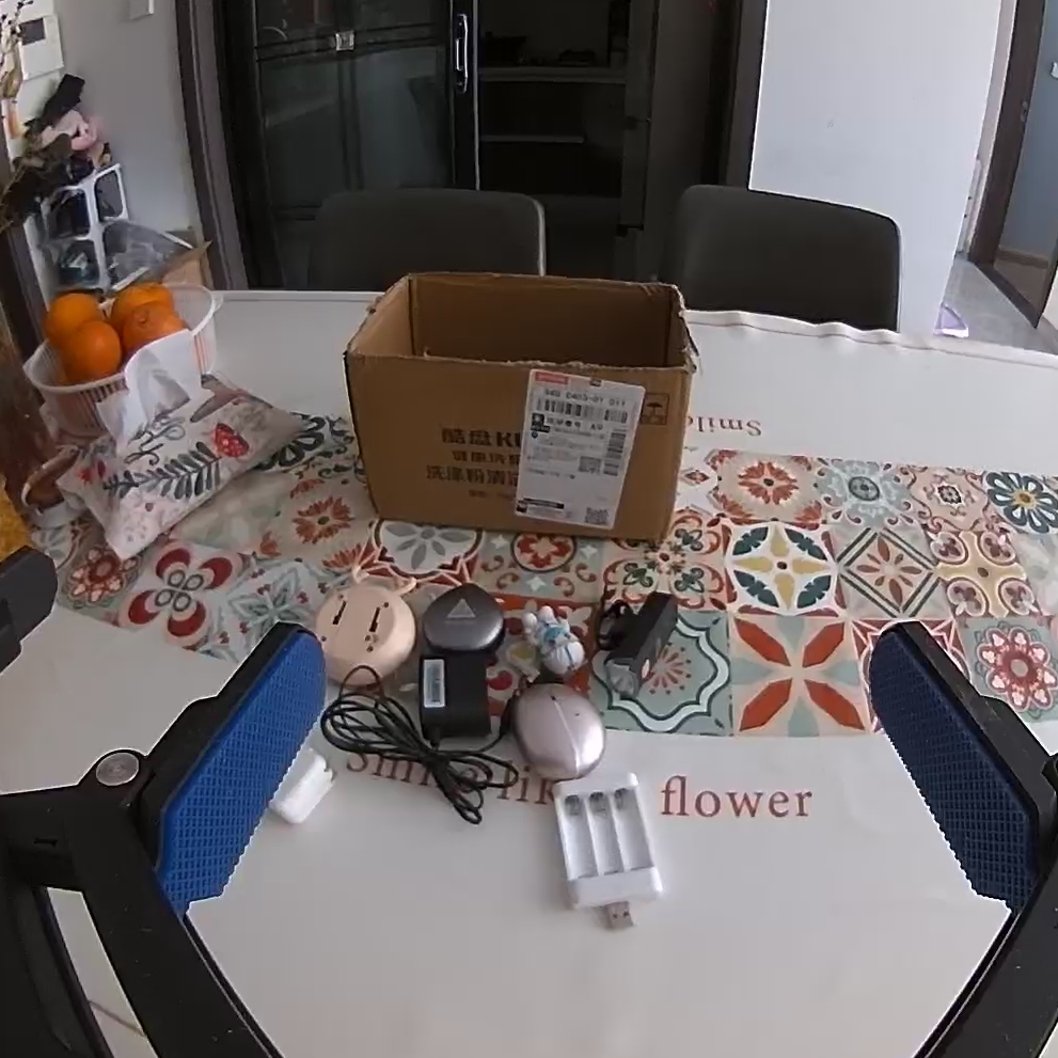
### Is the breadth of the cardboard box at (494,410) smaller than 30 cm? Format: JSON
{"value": true}

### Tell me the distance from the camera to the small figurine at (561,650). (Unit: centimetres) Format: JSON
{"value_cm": 39.6}

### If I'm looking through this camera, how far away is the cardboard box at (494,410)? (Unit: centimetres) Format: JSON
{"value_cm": 44.6}

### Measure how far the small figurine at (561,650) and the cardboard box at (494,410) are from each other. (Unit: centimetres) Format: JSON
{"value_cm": 16.6}

